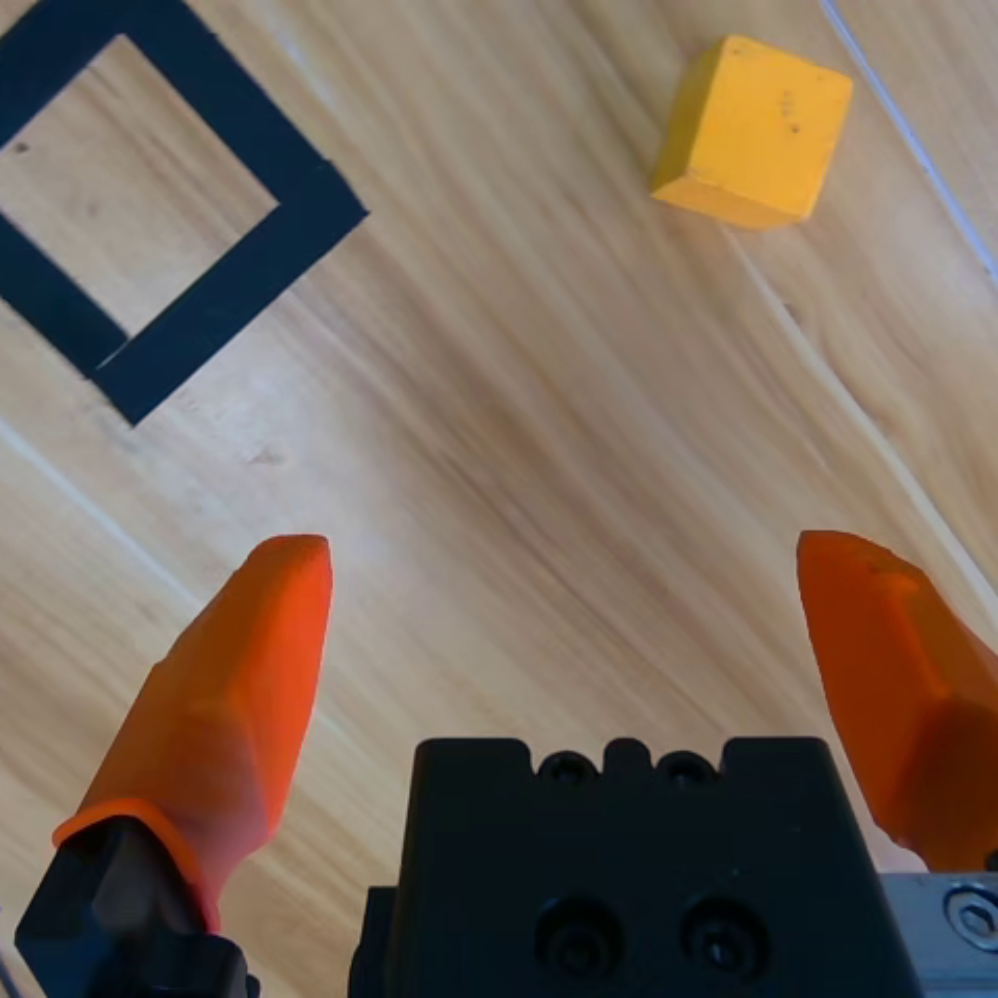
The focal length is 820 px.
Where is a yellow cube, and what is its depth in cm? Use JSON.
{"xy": [755, 132], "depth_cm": 22.7}
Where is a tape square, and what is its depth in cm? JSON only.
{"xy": [233, 292], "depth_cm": 25.5}
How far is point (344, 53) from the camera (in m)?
0.244
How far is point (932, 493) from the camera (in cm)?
30.5
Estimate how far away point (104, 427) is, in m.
0.259
